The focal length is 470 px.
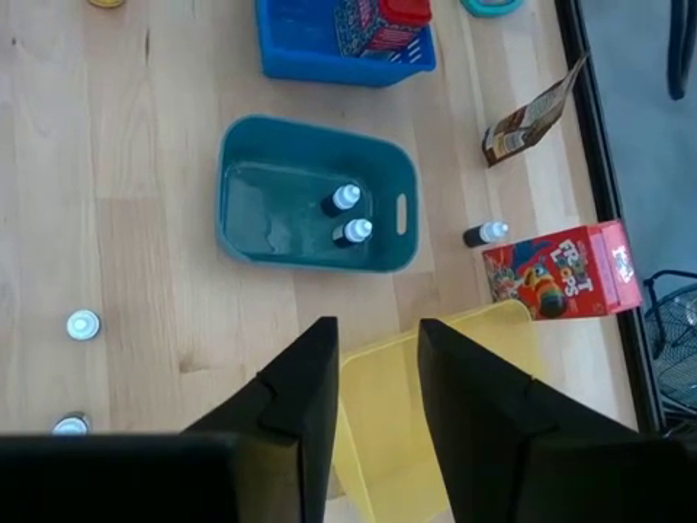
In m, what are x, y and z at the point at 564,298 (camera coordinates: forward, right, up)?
(0.394, 0.179, -0.031)

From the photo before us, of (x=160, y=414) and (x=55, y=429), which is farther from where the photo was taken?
(x=160, y=414)

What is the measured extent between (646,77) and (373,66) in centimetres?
233.0

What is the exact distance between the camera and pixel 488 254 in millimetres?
468

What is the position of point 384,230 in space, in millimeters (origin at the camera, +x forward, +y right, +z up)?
(404, 30, 27)

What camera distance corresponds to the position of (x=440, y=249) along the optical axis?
1.487 feet

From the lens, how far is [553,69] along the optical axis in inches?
22.21

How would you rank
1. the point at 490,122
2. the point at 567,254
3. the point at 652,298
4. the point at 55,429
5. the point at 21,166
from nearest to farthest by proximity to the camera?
the point at 55,429, the point at 21,166, the point at 567,254, the point at 490,122, the point at 652,298

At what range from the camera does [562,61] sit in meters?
0.57

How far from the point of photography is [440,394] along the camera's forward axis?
0.293 ft

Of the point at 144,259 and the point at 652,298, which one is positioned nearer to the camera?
the point at 144,259

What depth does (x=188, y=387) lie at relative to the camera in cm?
33.9

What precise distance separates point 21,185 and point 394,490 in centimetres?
36.5

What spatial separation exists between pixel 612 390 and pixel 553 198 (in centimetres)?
22.0

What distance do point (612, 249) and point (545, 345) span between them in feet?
0.49

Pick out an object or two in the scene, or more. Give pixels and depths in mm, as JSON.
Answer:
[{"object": "yellow tray", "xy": [392, 422], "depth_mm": 403}]

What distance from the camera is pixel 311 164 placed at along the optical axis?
1.296ft

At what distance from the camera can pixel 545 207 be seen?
52.2 cm
